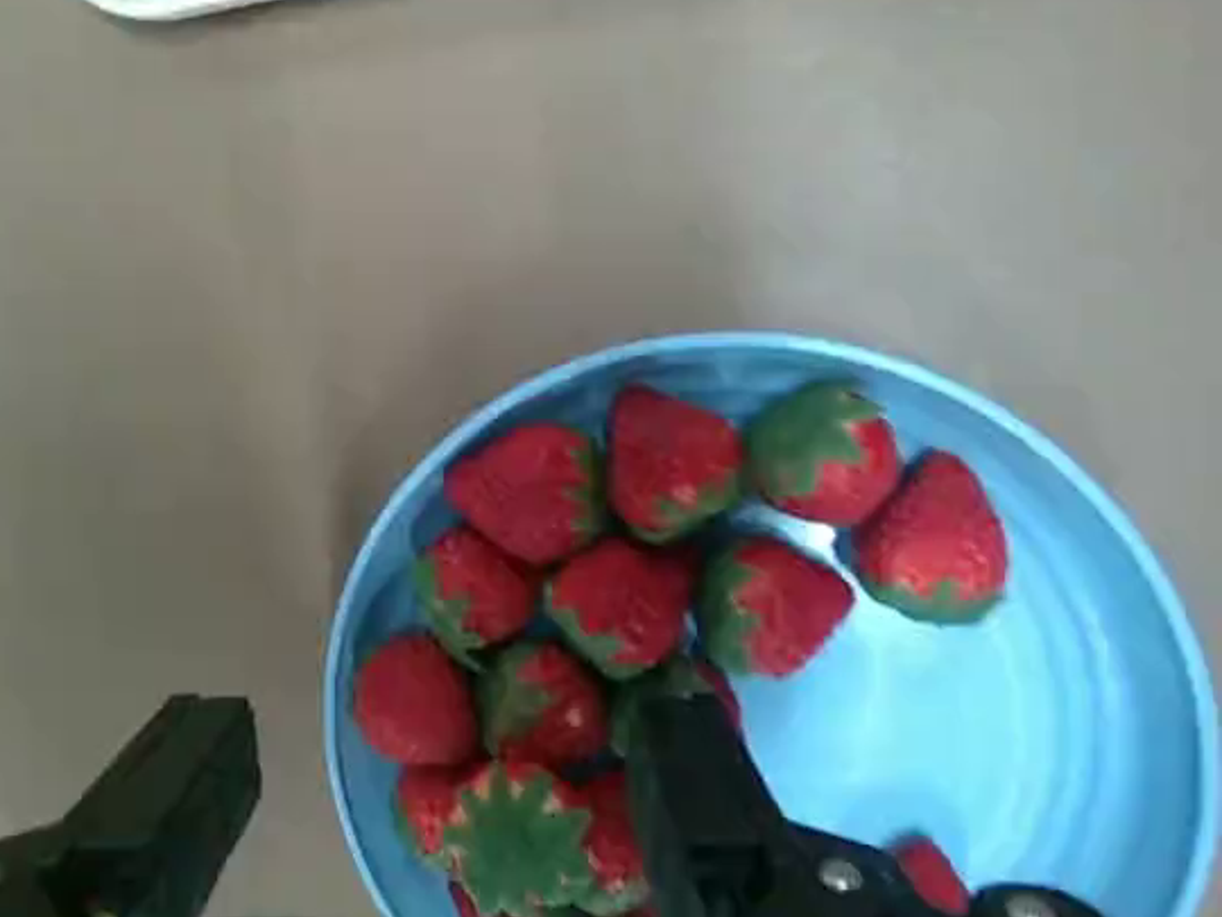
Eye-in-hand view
Would a ruler show the dark red strawberry @ x=675, y=453 as wider than 63 mm?
[A] No
[B] Yes
A
Distance between the dark red strawberry @ x=675, y=453 and the blue bowl @ x=1044, y=736 please
[A] 54 mm
[B] 114 mm
[C] 240 mm
B
